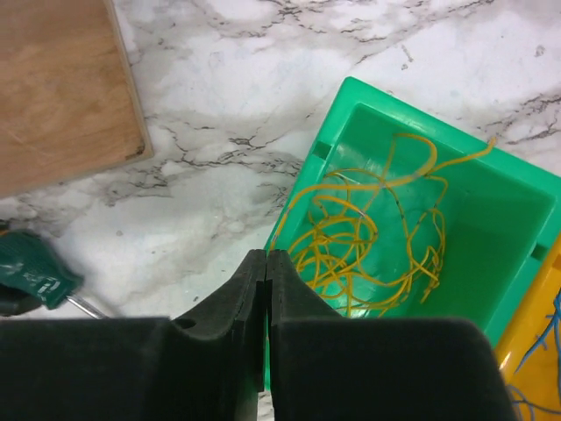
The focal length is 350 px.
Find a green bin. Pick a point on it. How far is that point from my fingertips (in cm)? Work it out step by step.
Where the fingertips would meet: at (268, 258), depth ≈ 14.9 cm
Green bin: at (491, 228), depth ≈ 18.8 cm
Forward = object depth - fingertip depth = 18.8 - 14.9 = 3.9 cm
Right of the fingertips ≈ 12.1 cm
Down from the fingertips ≈ -1.1 cm
Straight-line distance = √(forward² + right² + down²) = √(3.9² + 12.1² + (-1.1)²) = 12.8 cm
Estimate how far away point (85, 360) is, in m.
0.031
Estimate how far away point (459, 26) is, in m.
0.226
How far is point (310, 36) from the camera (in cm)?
23.0
